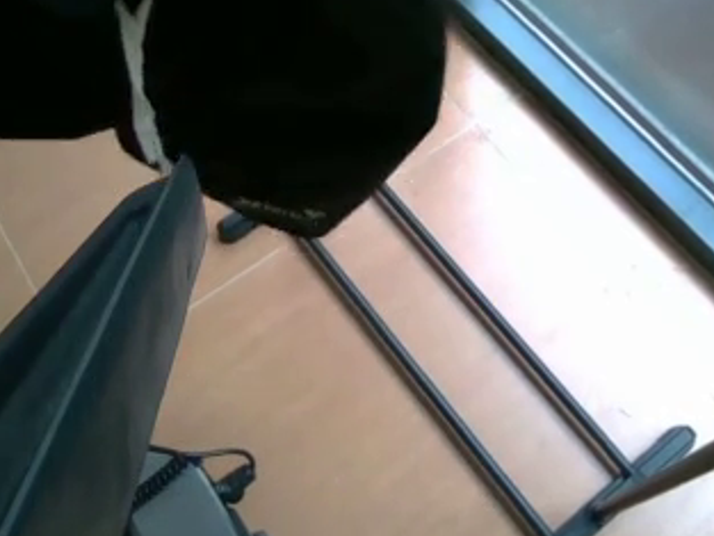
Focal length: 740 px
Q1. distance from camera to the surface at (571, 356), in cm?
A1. 121.2cm

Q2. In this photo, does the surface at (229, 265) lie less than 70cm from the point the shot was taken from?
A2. no

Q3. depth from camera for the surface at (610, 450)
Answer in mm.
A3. 1141mm

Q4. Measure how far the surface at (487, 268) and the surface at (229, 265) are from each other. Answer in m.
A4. 0.457m

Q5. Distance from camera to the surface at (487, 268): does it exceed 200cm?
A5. no

